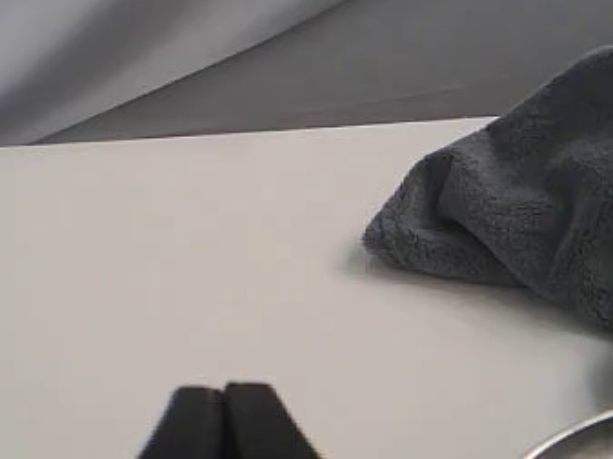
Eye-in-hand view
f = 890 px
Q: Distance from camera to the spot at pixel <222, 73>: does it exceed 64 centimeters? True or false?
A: True.
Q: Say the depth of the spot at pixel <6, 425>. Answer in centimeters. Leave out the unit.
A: 42.7
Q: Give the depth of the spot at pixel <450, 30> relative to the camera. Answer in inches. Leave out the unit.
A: 42.5
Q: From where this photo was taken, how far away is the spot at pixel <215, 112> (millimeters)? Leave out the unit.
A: 1093
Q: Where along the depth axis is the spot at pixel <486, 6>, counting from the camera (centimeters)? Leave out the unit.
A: 107.1
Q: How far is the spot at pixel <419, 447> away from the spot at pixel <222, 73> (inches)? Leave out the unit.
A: 29.4
